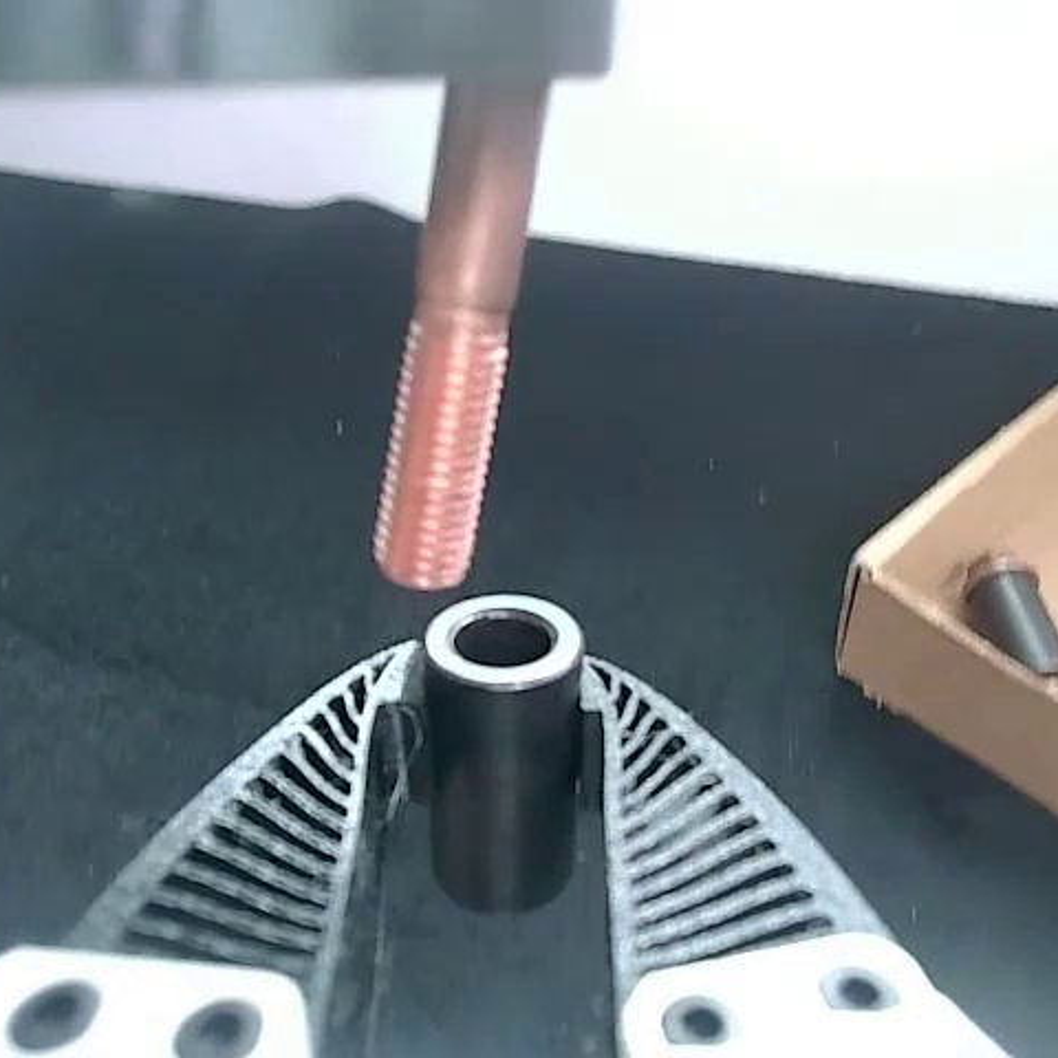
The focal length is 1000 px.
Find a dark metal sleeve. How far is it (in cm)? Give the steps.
Position in the image: (501, 651)
Edge pixels: (498, 909), (505, 596)
Apparent size = √((505 - 498)² + (909 - 596)²) = 313 px
Real size ≈ 4.0 cm
Depth = focal length · real size / apparent size = 1000 · 4.0 / 313 = 12.8 cm
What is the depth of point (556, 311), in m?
0.468
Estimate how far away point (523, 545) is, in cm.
34.4
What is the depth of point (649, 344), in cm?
43.7
